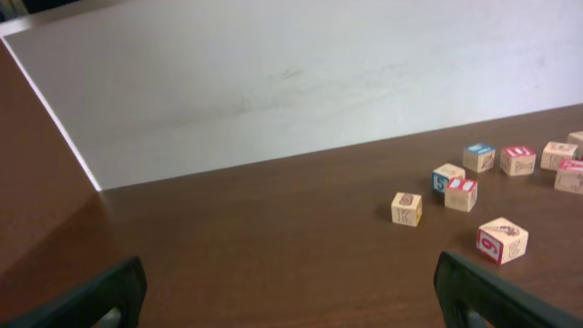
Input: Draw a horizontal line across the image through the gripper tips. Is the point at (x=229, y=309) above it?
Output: No
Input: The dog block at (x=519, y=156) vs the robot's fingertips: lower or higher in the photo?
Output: Higher
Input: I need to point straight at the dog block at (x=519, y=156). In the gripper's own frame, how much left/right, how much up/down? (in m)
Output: Right by 0.315 m, down by 0.096 m
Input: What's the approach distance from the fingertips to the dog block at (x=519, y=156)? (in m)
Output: 0.300 m
